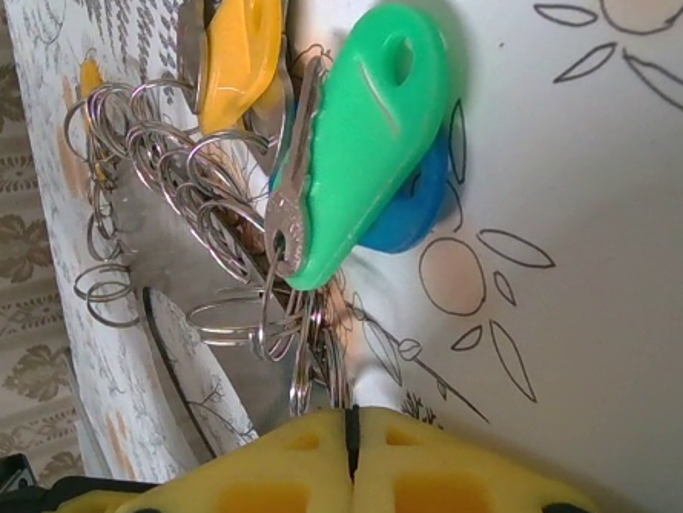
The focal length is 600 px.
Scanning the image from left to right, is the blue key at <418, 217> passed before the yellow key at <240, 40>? no
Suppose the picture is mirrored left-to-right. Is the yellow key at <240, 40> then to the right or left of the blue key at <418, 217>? right
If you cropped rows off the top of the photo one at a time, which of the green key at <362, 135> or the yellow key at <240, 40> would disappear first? the yellow key
